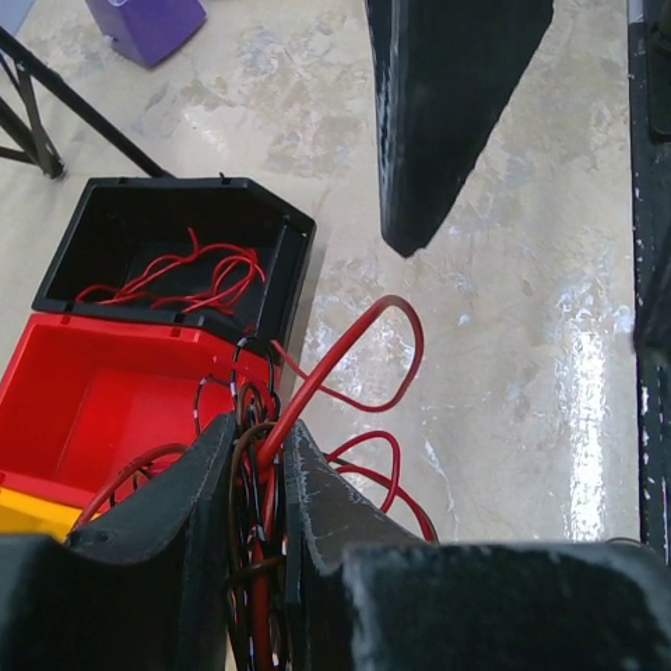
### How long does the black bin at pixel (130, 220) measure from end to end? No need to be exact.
The span of the black bin at pixel (130, 220) along its longest direction is 18 cm.

